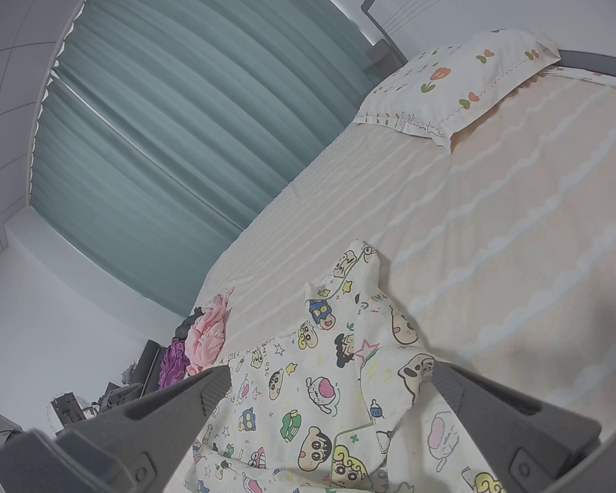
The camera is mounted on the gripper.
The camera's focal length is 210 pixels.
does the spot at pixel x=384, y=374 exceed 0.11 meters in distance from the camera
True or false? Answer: true
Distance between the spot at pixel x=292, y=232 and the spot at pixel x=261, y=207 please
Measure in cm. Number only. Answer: 110.8
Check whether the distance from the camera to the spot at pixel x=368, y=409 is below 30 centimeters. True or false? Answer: true
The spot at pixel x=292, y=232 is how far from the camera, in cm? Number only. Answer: 67.6
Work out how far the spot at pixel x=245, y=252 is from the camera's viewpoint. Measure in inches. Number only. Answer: 40.9
